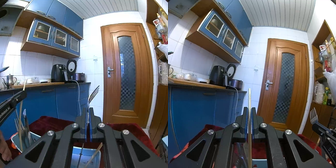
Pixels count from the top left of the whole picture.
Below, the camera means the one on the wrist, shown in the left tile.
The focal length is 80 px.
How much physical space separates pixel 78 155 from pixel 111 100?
4.110 feet

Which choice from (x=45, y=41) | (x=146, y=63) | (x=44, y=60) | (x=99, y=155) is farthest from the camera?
(x=44, y=60)

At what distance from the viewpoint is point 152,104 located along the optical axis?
0.880 metres

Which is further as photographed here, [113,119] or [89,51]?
[89,51]

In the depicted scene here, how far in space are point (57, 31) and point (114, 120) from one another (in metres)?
1.772

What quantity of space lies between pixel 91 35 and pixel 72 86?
112.8cm

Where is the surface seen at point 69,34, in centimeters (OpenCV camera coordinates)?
(-27.5, -93.4, 125.6)

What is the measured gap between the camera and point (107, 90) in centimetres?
128.6

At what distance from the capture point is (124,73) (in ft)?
3.743

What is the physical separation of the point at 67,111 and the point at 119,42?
1369 mm

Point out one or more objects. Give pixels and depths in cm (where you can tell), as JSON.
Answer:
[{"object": "metal fork", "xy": [93, 94]}, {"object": "dark red cloth", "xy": [55, 122], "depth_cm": 37.8}, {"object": "blue kitchen counter", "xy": [39, 98], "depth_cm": 66.5}, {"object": "chopstick", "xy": [95, 153], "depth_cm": 9.3}, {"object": "light blue container", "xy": [35, 137], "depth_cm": 13.2}, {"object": "wooden door", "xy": [126, 72], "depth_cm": 111.9}]

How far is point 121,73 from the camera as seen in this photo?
1.165m

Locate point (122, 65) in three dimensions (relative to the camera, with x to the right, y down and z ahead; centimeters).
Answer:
(61.5, -31.0, 114.7)

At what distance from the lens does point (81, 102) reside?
1.282m

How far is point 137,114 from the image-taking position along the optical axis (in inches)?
40.34

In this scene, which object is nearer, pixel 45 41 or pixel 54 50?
pixel 45 41

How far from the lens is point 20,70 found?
0.849m

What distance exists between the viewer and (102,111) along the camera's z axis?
4.513ft
